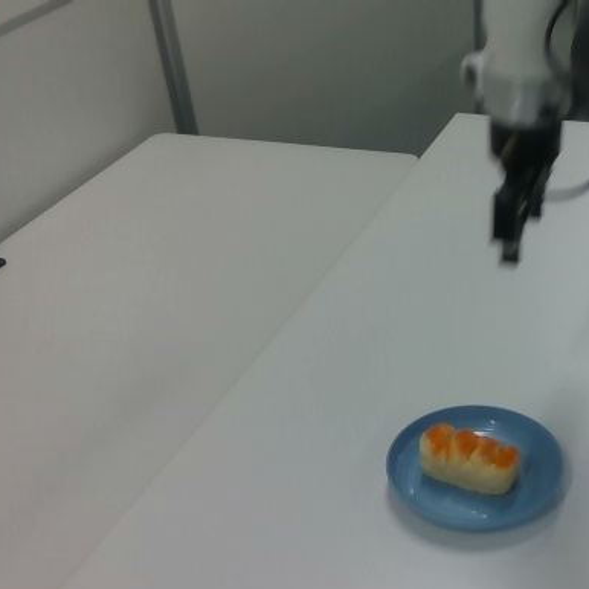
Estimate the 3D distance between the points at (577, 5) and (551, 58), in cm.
5.0
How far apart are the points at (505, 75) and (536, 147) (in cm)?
8.2
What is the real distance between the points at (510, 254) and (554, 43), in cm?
22.9
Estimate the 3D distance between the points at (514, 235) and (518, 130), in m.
0.105
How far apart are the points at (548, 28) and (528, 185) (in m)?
0.179
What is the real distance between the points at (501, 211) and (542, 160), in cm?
6.4
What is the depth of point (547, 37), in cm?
83.4
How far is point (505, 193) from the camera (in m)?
0.938
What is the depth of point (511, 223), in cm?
94.5
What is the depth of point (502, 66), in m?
0.864
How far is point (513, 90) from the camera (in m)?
0.873
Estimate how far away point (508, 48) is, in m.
0.850
